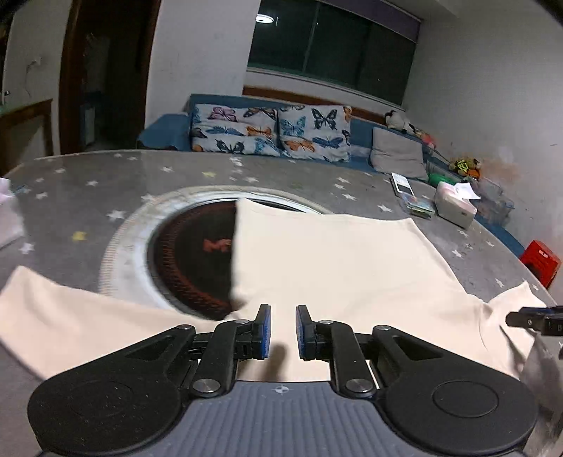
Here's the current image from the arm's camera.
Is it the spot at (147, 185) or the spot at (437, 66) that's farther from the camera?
spot at (437, 66)

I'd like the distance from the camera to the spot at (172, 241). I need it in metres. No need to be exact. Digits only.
0.27

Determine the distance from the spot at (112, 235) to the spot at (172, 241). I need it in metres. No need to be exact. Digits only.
0.07

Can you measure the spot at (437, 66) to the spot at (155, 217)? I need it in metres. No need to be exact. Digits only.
3.39

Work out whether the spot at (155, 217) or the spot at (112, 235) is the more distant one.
spot at (155, 217)

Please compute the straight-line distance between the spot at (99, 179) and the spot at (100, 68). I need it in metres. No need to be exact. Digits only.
3.80

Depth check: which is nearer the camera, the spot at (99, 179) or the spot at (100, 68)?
spot at (99, 179)

